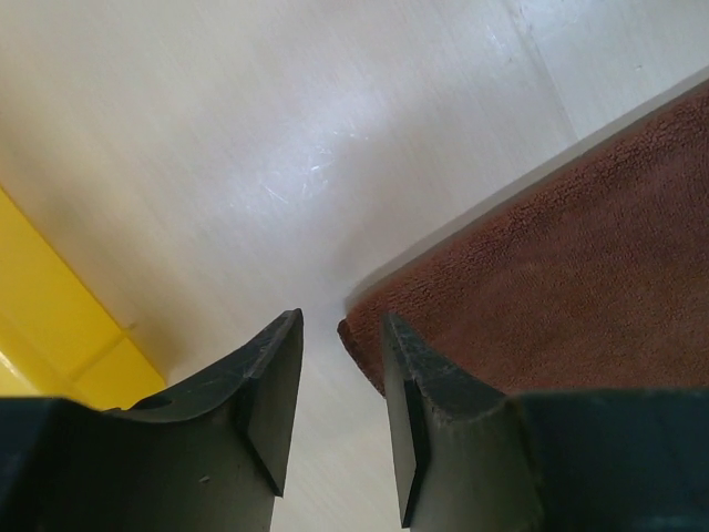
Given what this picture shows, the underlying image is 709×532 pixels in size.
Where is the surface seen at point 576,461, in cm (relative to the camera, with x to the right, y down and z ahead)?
(1.6, 1.3, 3.1)

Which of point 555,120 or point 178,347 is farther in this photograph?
point 178,347

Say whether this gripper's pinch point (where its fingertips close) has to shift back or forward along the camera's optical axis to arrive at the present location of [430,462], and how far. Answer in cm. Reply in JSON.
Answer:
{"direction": "back", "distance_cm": 8.7}

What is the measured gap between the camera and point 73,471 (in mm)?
38

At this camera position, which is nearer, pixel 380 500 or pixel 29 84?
pixel 29 84

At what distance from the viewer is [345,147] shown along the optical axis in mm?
167

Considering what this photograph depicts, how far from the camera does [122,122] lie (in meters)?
0.173

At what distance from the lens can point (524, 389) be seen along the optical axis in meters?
0.191

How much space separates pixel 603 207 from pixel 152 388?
210mm

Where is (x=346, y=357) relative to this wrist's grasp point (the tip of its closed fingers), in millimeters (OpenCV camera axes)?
(1, 23, 50)

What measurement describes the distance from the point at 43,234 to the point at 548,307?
0.223 metres

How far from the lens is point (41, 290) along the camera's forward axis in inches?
6.94

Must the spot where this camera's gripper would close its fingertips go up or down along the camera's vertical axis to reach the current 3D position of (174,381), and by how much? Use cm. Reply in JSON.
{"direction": "down", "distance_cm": 3.9}

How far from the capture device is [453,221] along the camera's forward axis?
172 mm

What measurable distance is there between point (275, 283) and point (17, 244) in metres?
0.108

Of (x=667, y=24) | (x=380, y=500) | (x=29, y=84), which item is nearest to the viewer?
(x=667, y=24)

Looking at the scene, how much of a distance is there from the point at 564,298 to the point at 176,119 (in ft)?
0.560

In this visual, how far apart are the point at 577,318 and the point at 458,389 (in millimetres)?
121

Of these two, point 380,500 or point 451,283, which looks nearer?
point 451,283

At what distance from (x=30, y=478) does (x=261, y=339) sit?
0.079 metres

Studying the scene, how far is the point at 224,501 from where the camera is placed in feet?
0.230

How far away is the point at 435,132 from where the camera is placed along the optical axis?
0.161 metres

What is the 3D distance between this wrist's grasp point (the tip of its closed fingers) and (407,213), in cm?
5.3

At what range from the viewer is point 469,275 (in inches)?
6.85

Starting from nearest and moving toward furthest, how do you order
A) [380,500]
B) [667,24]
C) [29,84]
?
1. [667,24]
2. [29,84]
3. [380,500]

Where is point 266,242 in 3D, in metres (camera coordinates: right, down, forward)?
(-0.039, -0.013, 0.184)

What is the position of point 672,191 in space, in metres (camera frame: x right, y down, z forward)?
(0.114, -0.029, 0.155)
